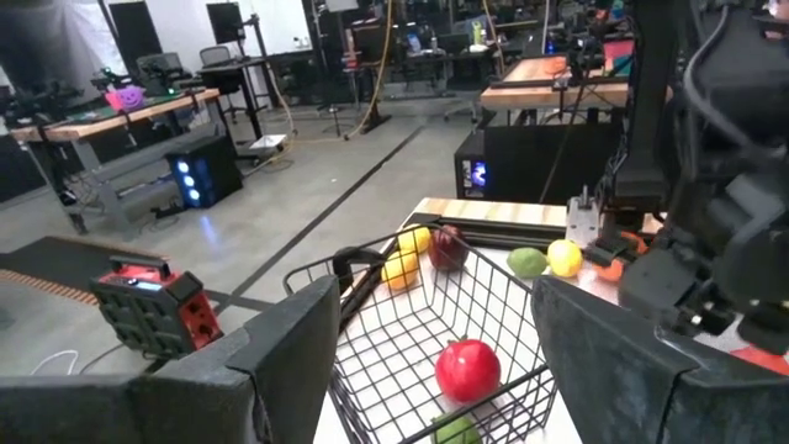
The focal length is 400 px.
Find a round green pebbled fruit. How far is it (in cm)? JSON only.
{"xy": [527, 260], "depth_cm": 61.0}
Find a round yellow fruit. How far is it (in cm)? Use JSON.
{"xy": [565, 258], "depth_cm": 59.7}
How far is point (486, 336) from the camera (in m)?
0.527
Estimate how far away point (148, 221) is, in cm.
331.2
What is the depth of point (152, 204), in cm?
335.1
